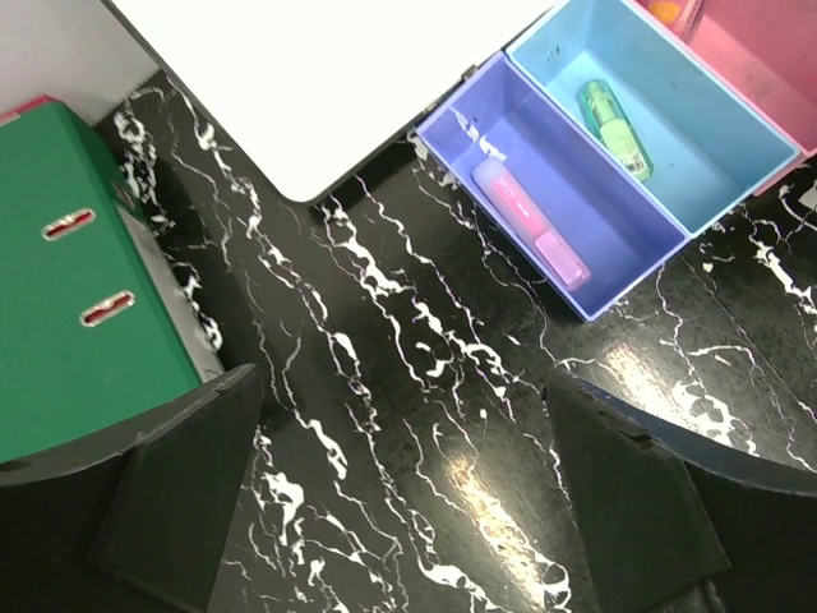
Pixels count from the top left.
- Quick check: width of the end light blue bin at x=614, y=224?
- Approximately 0.083 m
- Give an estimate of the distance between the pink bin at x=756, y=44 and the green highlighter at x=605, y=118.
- Approximately 0.109 m
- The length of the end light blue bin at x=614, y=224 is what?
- Approximately 0.182 m
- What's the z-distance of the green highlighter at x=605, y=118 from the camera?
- Approximately 0.359 m
